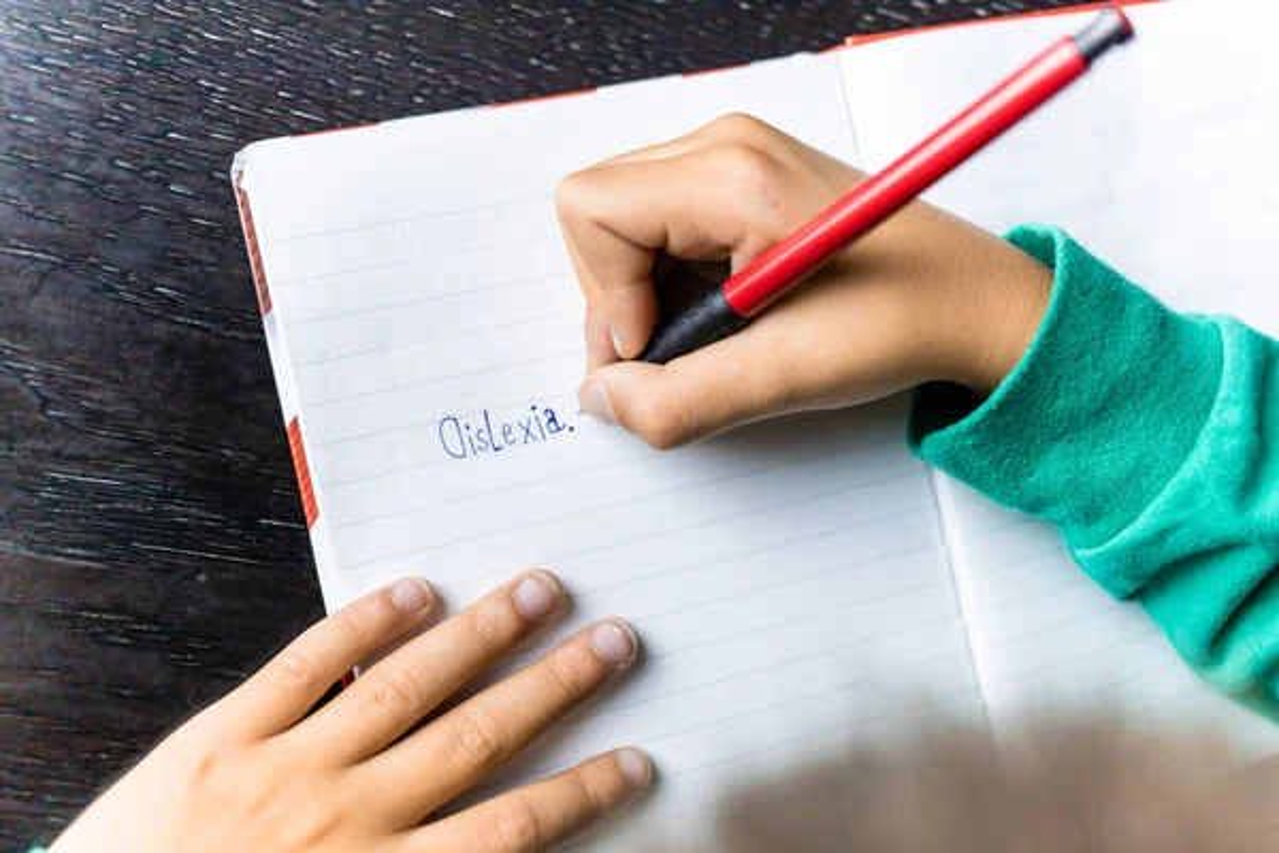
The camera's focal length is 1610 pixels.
depth of the pen barrel at x=904, y=178 (m) ... 0.326
the ribbed cuff at x=1081, y=401 width estimate (m) ... 0.071
the ribbed cuff at x=1081, y=401 depth value (m) ... 0.392
the pen barrel at x=904, y=178 / the ribbed cuff at x=1081, y=401 distance (m) ... 0.096
true length of the pen barrel at x=904, y=178 (m) ... 0.087
